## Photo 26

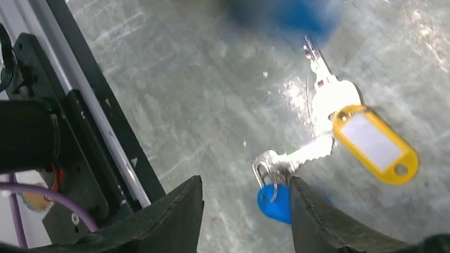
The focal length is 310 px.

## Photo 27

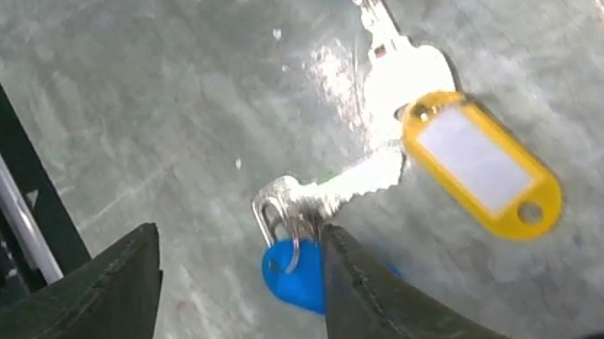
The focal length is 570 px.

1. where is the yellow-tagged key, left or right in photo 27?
right
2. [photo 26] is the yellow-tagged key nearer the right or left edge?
right
